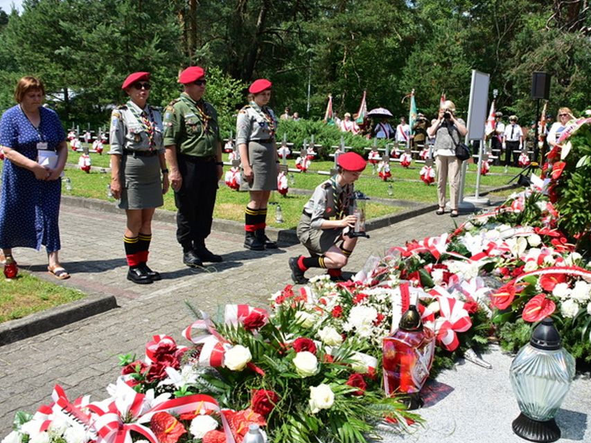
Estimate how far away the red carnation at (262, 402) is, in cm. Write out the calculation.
Endpoints: (269, 390), (256, 413)
True size ≈ 12.0 cm
Size in the image = sqrt((269 - 256)^2 + (413 - 390)^2) = 26 px
Focal length ≈ 590 px
Depth = focal length * true size / size in the image = 590 * 12.0 / 26 = 272.3 cm
